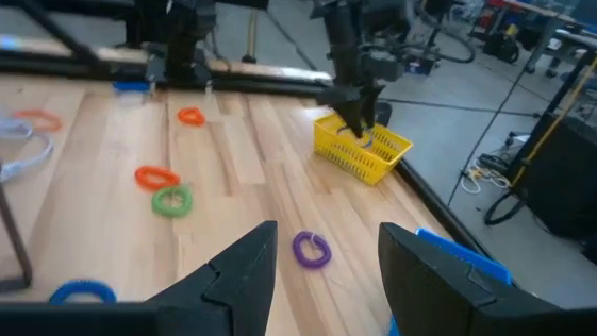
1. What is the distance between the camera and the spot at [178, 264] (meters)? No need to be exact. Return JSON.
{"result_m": 0.36}
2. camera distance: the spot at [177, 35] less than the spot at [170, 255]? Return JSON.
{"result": false}
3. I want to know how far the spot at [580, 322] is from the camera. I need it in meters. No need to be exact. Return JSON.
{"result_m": 0.04}
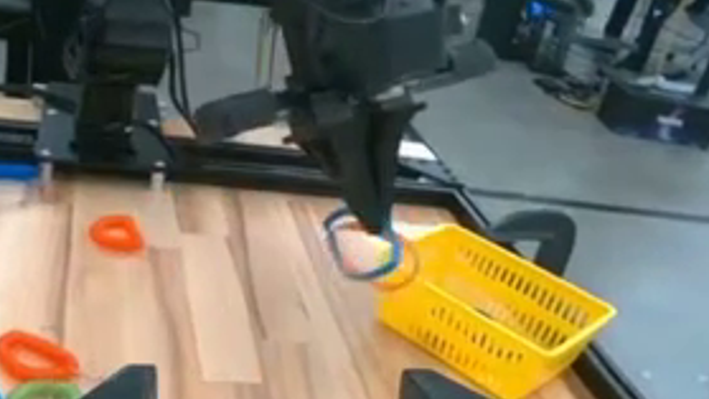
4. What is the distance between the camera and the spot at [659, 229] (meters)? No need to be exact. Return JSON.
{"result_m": 3.31}
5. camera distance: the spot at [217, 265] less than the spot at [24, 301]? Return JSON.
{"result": false}
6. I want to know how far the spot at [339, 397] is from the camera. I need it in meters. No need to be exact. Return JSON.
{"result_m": 0.55}
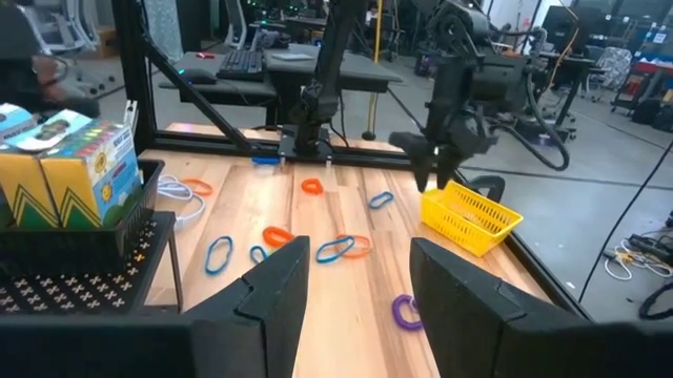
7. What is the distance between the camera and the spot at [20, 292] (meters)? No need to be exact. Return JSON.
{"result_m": 0.23}
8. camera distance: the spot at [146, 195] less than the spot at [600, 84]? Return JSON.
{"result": true}
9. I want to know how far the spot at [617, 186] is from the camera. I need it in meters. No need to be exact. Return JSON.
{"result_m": 3.15}
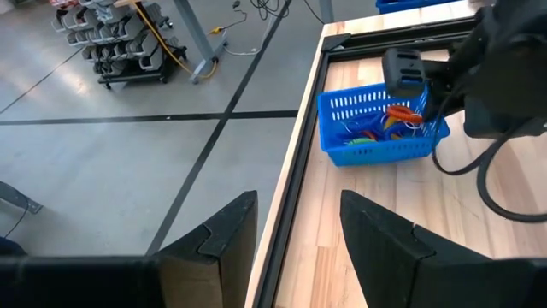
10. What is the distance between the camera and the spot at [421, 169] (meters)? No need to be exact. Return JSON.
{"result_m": 0.38}
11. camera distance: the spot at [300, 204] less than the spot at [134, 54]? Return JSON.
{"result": true}
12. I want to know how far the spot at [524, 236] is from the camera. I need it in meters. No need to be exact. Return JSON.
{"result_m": 0.29}
